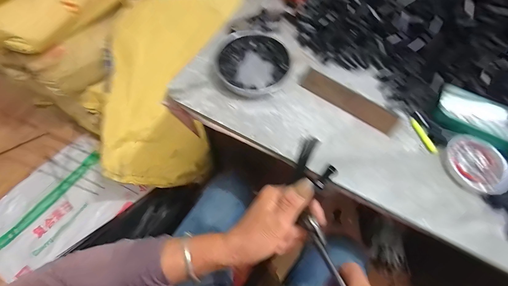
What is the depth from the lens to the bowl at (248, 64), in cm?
45.3
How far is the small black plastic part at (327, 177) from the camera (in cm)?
26.2
